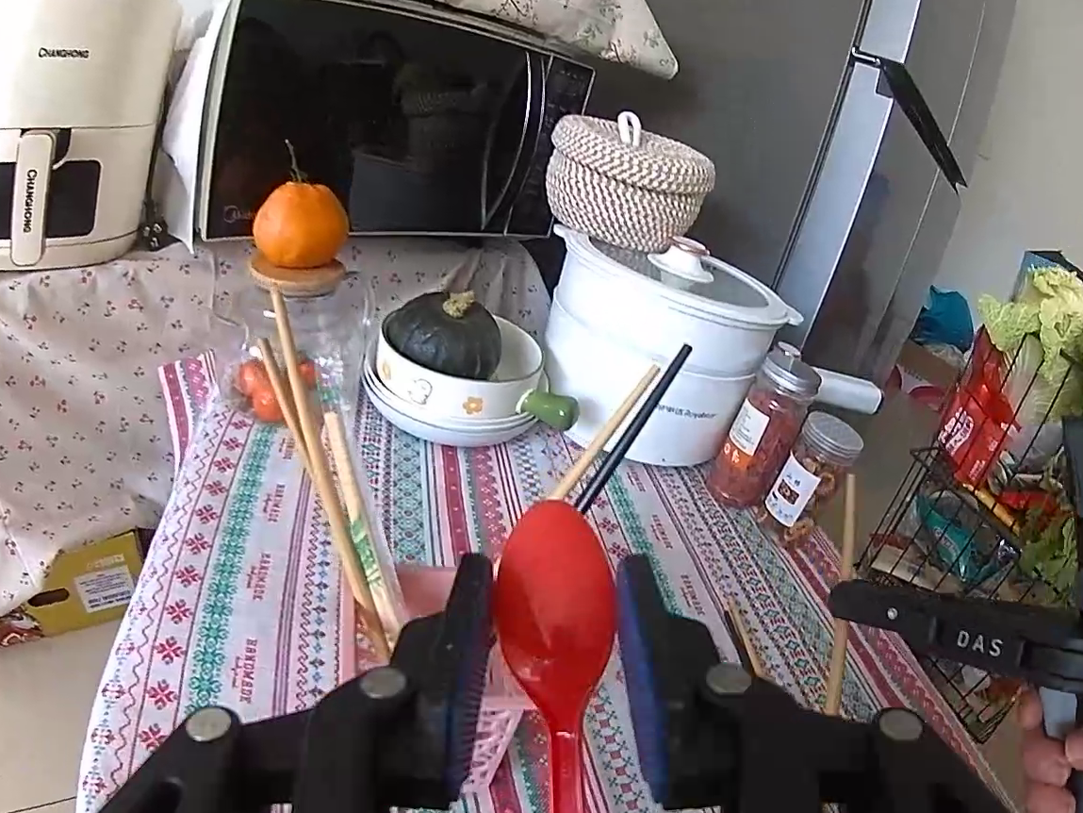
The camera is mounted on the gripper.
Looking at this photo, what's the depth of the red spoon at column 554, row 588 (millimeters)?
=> 117
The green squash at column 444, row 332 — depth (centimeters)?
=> 46.2
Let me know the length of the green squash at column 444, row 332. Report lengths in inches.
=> 4.0
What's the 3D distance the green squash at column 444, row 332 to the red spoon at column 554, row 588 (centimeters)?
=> 37.3
